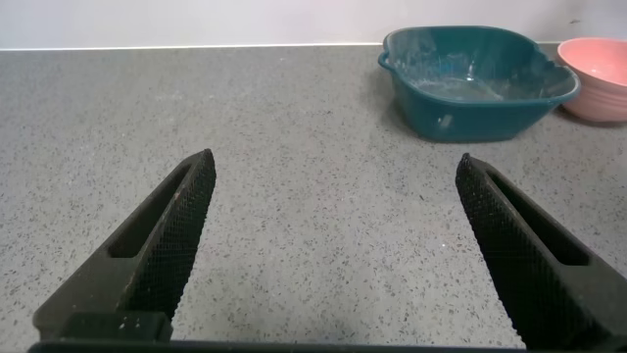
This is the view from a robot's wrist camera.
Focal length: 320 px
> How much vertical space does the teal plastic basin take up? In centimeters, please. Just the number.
7.8
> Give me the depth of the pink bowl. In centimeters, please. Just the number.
46.3
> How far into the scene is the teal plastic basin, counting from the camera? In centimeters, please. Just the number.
49.1
